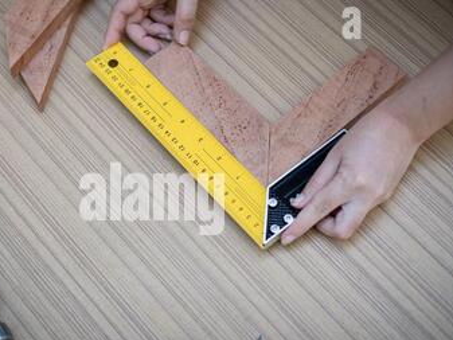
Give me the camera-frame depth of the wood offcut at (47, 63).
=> Approximately 945 millimetres
